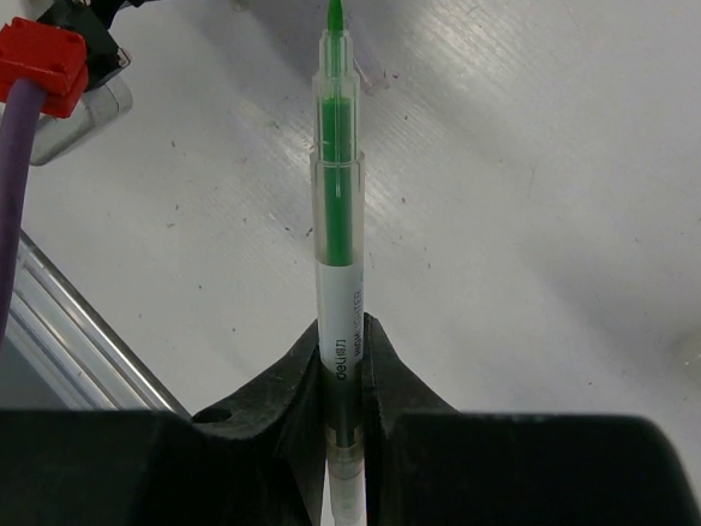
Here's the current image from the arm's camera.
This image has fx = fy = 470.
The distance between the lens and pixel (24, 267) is 401 millimetres.
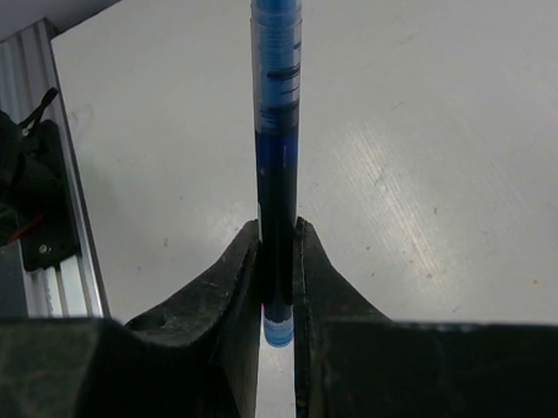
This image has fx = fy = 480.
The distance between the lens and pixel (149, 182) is 580 millimetres.
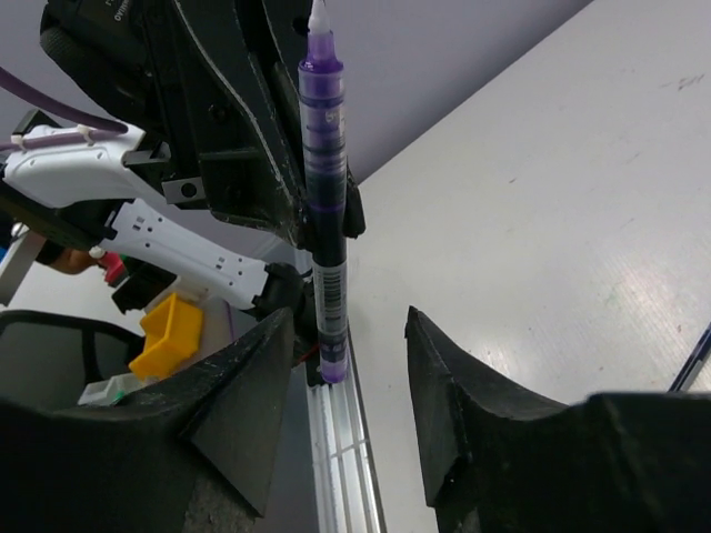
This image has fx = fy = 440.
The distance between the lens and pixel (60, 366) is 1384 millimetres.
